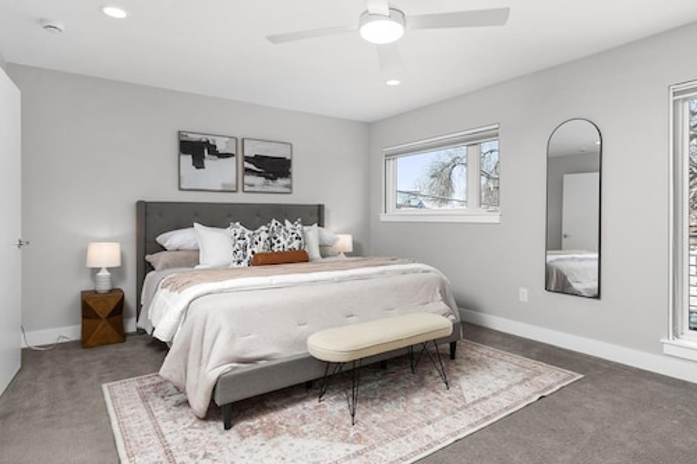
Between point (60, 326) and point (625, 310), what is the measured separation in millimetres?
4670

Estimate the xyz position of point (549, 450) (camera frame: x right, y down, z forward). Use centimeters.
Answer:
(95, 103, 200)

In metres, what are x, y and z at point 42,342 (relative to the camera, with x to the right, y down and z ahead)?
(-2.65, 0.95, 3.62)

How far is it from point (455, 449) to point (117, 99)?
399 centimetres

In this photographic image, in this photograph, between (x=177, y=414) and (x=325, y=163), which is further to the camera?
(x=325, y=163)

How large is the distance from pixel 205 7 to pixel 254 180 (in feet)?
7.56

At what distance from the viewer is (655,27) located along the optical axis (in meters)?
2.83

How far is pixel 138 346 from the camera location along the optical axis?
360 centimetres

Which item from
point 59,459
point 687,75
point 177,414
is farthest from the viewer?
point 687,75

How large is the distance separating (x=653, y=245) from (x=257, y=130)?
12.6 feet

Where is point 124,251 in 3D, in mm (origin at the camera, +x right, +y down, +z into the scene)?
(-2130, 182, 3978)

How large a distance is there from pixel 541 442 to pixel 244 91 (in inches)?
151

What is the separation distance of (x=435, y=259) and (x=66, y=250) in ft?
12.0

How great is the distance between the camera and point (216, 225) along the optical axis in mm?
4396

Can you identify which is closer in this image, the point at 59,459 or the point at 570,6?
the point at 59,459

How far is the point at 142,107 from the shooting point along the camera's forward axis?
4037 millimetres

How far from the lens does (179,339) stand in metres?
2.42

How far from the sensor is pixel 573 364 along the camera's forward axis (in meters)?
3.16

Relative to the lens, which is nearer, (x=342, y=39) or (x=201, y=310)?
(x=201, y=310)

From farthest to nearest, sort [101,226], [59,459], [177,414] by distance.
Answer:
[101,226]
[177,414]
[59,459]

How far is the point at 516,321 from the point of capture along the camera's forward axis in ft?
13.0

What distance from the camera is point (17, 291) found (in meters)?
2.87

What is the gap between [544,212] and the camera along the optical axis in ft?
12.2
